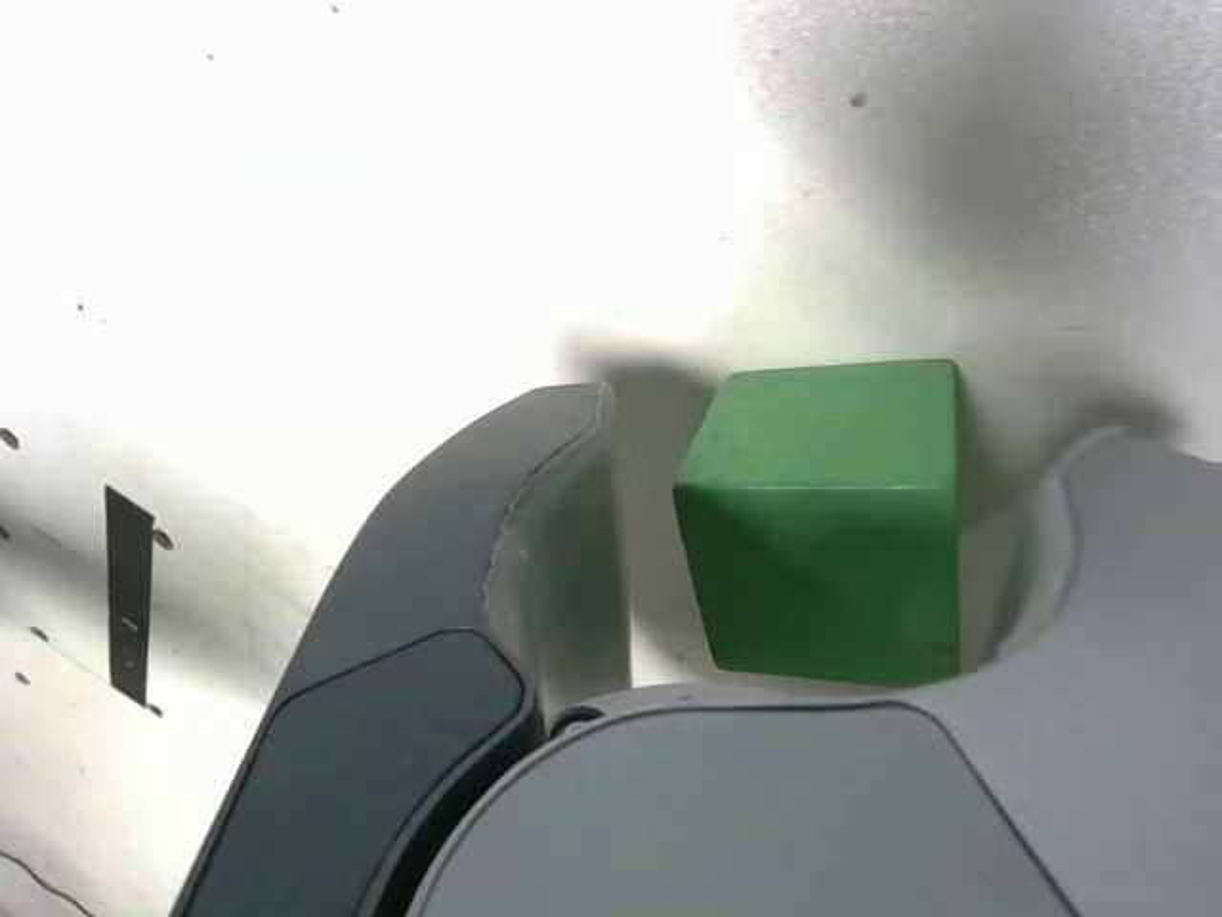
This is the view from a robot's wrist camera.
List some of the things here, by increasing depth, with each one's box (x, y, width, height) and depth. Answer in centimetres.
- green cube: [674, 361, 285, 325]; 10.9 cm
- black tape strip: [105, 487, 50, 220]; 26.1 cm

